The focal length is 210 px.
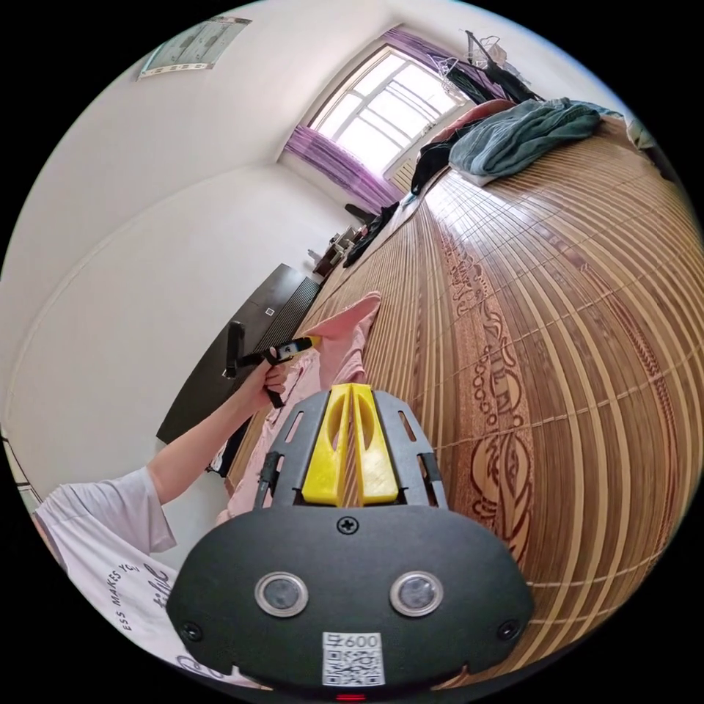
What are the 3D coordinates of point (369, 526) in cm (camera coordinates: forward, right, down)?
(4.2, 0.4, 4.1)

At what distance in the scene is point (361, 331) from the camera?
474 mm

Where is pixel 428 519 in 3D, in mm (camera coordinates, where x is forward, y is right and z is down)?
(42, 20, 41)

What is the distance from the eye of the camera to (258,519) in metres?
0.04

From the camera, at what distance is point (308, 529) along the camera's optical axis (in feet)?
0.13

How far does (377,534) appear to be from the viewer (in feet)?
0.13

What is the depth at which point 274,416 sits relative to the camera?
0.73 m

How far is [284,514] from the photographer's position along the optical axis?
0.04 meters

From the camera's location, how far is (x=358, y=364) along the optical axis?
0.40m

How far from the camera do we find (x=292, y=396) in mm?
670

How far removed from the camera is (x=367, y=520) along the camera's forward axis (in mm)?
43
